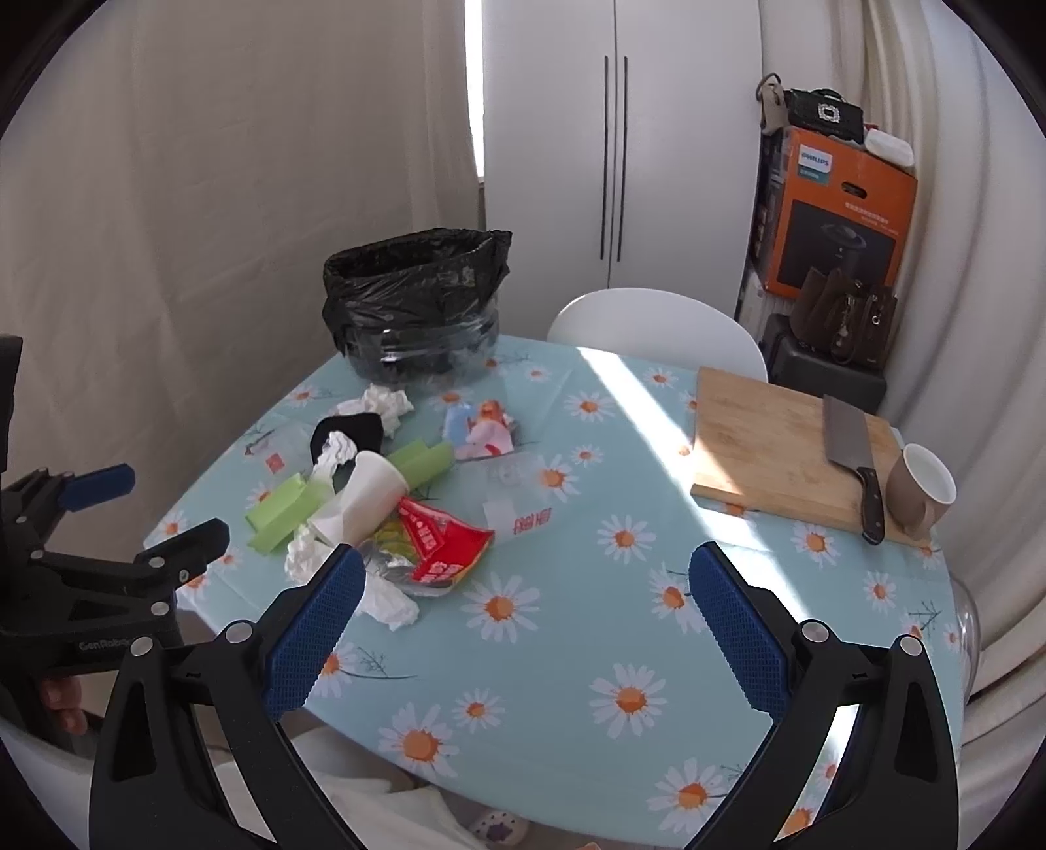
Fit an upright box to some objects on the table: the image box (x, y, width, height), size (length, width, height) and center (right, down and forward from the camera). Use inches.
1. red snack bag: [398, 498, 96, 85]; [3.6, 2.8, 1.1]; [-3.2, 4.3, 13.2] in

